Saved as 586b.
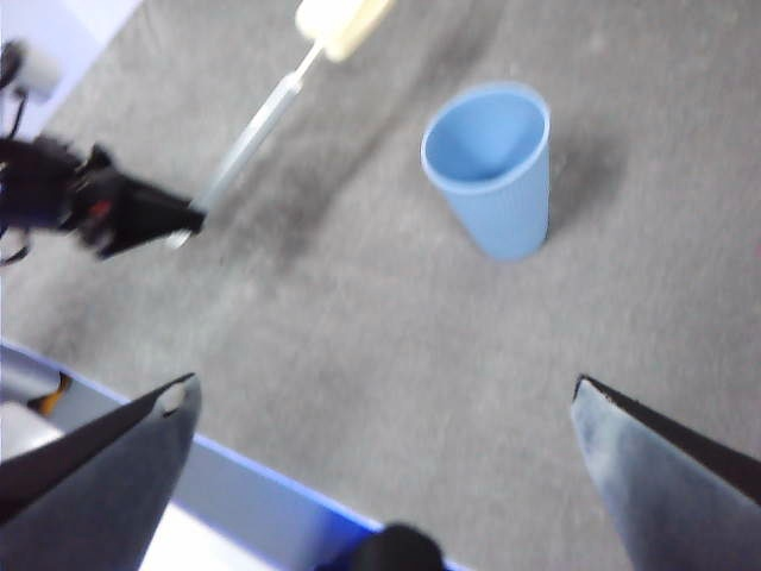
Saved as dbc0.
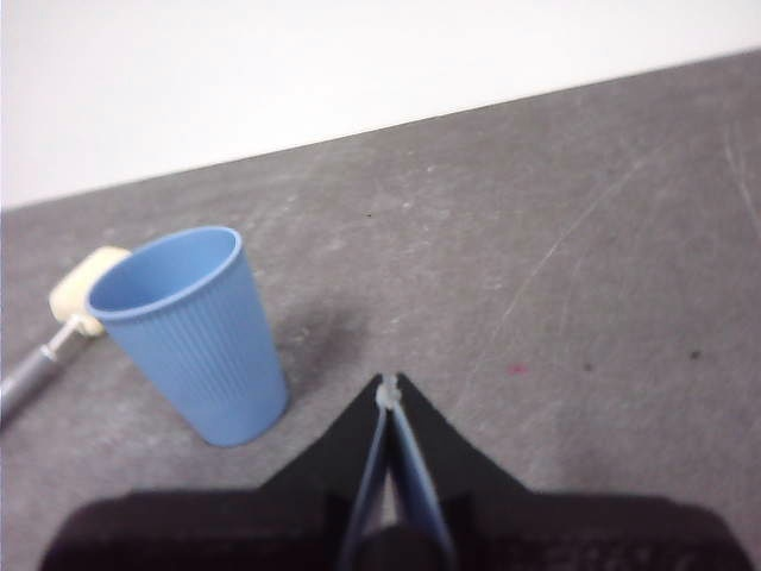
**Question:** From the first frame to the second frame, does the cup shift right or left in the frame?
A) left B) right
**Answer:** A

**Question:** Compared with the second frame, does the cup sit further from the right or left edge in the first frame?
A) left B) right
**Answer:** A

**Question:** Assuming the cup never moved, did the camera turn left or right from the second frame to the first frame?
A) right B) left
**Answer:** B

